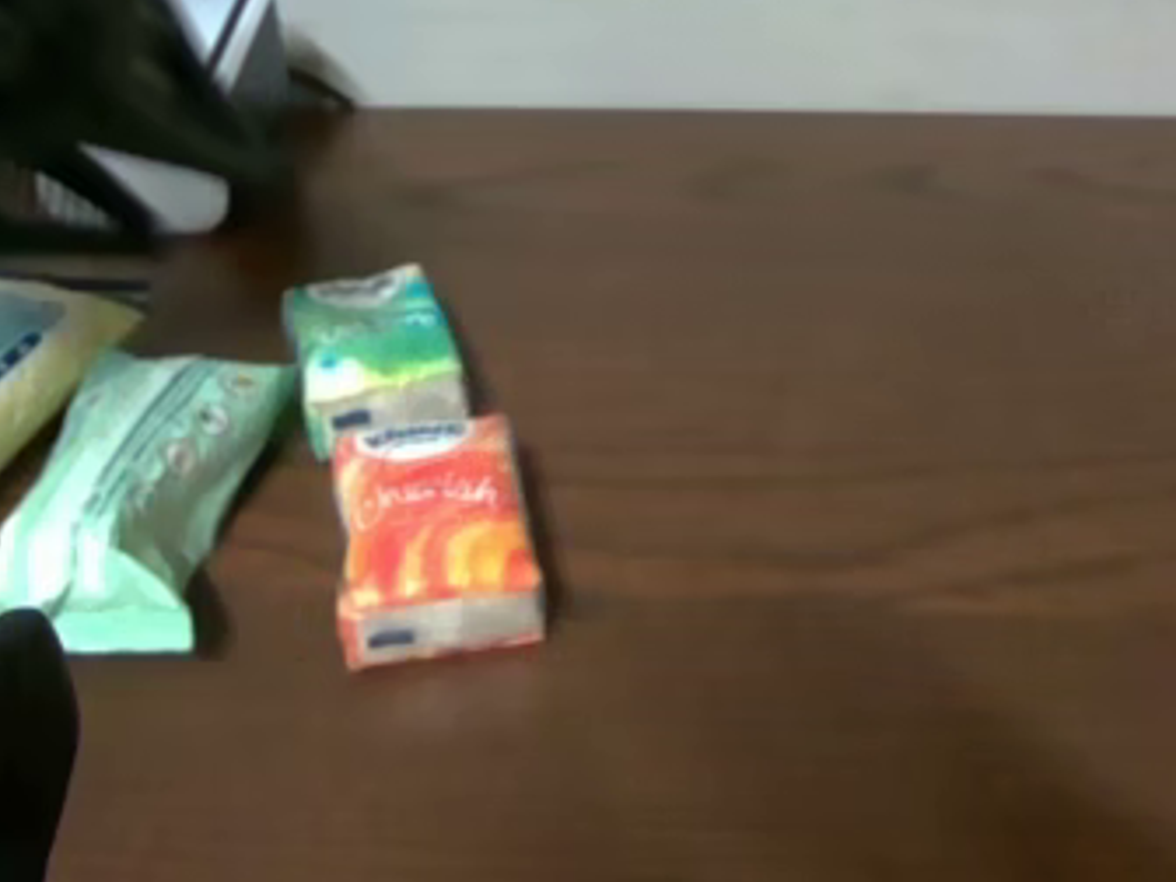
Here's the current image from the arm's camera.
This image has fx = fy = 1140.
How far should the jaws open to grab the packet at 439,596? Reply in plain English.
Answer: The estimated width of the packet at 439,596 is 4.6 centimeters.
